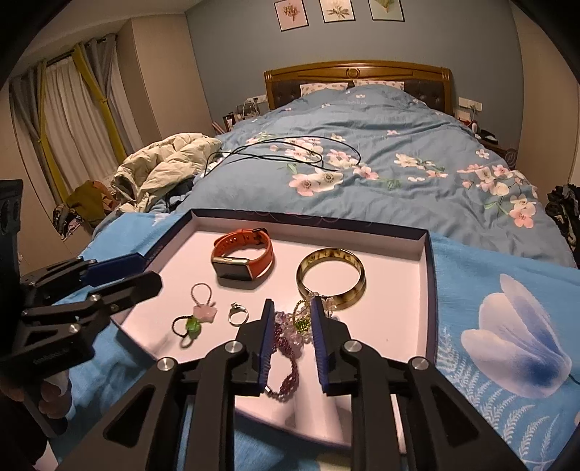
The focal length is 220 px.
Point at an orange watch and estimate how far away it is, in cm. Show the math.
Position in the image: (228, 267)
Endpoints: (211, 257), (273, 252)
Span in the image = sqrt((273 - 211)^2 + (257 - 252)^2) = 62 px
Actual span: about 6.2 cm
Depth = focal length * actual span / span in the image = 220 * 6.2 / 62 = 22.0 cm
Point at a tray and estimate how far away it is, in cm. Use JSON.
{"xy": [393, 317], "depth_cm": 16.1}
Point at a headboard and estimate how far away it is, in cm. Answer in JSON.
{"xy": [427, 84], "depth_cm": 122.4}
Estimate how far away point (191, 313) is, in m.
0.196
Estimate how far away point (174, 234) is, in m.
0.269
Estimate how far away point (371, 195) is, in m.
0.457
